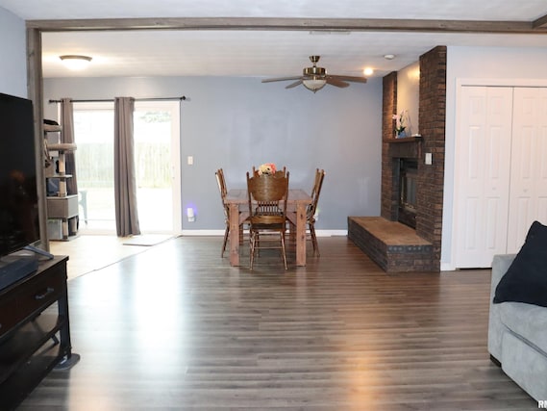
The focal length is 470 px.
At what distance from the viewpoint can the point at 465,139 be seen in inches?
193

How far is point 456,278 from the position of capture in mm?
4697

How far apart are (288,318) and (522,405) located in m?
1.64

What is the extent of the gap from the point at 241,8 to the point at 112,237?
14.6ft

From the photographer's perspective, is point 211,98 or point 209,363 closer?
point 209,363

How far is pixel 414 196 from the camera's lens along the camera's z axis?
5958mm

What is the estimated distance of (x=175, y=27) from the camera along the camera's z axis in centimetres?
380

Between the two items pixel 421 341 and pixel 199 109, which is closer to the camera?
pixel 421 341

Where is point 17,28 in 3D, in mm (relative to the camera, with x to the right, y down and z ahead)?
(-2017, -1395, 3636)

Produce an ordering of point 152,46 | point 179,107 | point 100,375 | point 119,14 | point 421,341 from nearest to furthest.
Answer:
point 100,375
point 421,341
point 119,14
point 152,46
point 179,107

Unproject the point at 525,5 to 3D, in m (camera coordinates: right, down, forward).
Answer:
(1.88, -1.49, 3.54)

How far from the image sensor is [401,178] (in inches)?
256

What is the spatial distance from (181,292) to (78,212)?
3625mm

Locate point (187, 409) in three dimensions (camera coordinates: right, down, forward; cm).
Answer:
(-41, 98, 223)

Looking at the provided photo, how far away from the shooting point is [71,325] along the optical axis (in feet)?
10.9

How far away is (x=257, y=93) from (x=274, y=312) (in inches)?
162

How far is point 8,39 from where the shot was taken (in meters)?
3.48

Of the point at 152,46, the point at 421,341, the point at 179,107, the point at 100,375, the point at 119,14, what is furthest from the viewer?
the point at 179,107

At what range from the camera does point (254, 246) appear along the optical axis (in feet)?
16.9

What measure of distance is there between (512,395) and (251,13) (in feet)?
10.2

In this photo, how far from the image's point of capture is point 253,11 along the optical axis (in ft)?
11.8

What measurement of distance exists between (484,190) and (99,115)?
17.8ft

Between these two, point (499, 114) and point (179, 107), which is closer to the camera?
point (499, 114)
